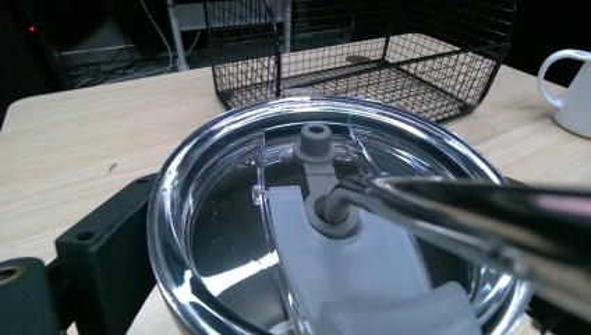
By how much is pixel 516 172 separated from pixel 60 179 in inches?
19.27

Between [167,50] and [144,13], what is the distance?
0.258 metres

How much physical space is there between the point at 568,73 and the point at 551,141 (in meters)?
0.781

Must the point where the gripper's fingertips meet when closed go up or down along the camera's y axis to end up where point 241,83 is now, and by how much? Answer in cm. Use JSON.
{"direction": "up", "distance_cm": 13.9}

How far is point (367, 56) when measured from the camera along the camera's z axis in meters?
0.601

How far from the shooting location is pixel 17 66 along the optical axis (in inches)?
48.24

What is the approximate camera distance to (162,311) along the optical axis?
208 mm

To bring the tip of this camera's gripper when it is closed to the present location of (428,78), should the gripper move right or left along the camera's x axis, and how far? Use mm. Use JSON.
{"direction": "right", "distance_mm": 221}

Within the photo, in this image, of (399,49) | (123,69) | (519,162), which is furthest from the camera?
(123,69)

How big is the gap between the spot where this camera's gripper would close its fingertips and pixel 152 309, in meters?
0.171

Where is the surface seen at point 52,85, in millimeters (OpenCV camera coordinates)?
(-1083, -365, 1335)

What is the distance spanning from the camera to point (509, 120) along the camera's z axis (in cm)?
42.7

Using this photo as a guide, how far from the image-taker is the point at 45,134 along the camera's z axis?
0.360 meters

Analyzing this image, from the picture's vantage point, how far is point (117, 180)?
1.002 ft

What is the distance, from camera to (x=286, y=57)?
575 millimetres

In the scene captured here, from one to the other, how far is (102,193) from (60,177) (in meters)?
0.056

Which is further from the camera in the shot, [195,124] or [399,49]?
[399,49]

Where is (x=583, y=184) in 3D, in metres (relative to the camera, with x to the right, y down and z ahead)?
(0.315, 0.019, 0.329)

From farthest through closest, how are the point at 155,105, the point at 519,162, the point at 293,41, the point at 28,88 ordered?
the point at 293,41, the point at 28,88, the point at 155,105, the point at 519,162

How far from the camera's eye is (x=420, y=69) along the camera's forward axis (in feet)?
1.832

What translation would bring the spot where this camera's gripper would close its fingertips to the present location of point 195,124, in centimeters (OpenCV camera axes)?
(-13.7, -6.2, 27.2)

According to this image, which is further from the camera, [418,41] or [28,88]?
[28,88]

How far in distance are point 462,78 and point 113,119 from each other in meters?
0.542

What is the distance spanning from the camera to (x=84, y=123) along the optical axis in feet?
1.254

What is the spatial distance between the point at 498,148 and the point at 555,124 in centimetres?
12.8

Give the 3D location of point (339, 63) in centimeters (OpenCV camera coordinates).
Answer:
(8.2, -19.5, 56.5)

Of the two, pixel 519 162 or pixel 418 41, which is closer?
pixel 519 162
